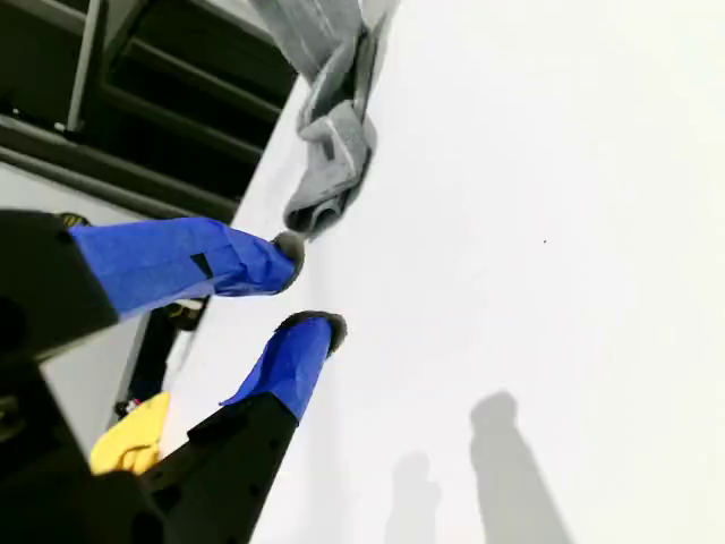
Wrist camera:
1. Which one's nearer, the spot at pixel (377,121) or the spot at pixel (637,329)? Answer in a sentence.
In the depth comparison of the spot at pixel (377,121) and the spot at pixel (637,329), the closer one is the spot at pixel (637,329).
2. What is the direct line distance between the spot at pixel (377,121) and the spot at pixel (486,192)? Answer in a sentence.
The direct distance between the spot at pixel (377,121) and the spot at pixel (486,192) works out to 0.183 m.
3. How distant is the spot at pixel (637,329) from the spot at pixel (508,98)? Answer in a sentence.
The spot at pixel (508,98) and the spot at pixel (637,329) sit about 0.129 m from each other.
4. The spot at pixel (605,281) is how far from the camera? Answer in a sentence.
Measured from the camera, the spot at pixel (605,281) is 0.149 m away.
